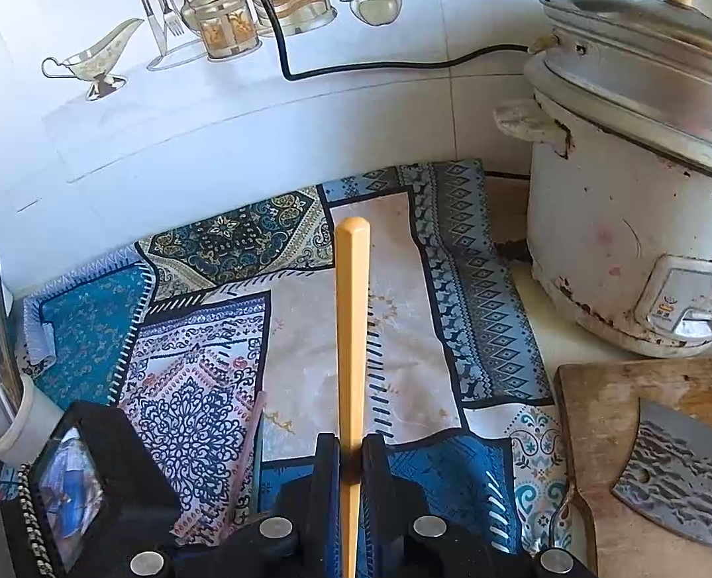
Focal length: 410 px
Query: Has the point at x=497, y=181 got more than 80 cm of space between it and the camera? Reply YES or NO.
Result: NO.
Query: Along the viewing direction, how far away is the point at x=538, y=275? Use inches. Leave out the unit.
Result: 14.0
